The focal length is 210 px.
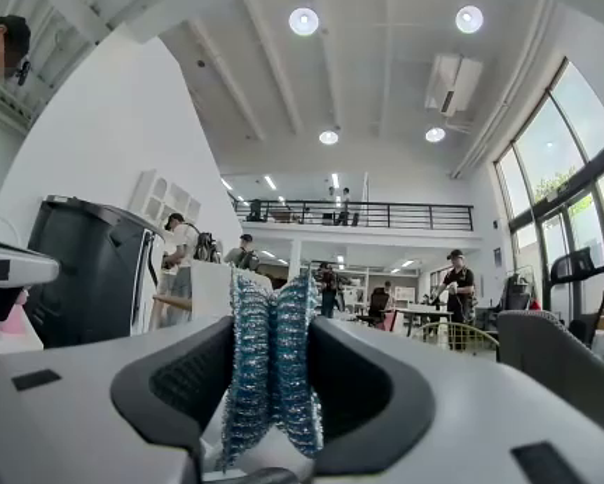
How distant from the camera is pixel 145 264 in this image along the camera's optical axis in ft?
3.29

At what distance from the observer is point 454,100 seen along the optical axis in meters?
3.32

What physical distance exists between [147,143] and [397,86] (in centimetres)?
494.4

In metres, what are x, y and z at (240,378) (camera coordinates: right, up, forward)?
(-0.025, -0.059, 0.082)

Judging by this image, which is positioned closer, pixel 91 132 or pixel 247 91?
pixel 91 132

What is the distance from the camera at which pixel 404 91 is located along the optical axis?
153.35 inches

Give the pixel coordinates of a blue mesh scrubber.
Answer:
(276, 366)

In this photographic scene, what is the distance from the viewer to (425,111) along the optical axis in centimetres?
423.3

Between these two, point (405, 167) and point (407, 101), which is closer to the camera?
point (407, 101)

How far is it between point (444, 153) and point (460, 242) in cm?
247.8

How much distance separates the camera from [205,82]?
406.0 cm

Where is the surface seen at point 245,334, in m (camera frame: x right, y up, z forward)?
(-0.024, -0.041, 0.087)

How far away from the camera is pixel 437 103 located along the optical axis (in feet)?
11.94

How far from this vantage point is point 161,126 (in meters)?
2.09

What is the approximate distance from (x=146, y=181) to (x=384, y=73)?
15.962 ft

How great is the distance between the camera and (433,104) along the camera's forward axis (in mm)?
3831

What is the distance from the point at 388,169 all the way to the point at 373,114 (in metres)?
1.52

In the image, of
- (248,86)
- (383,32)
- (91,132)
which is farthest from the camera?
(248,86)
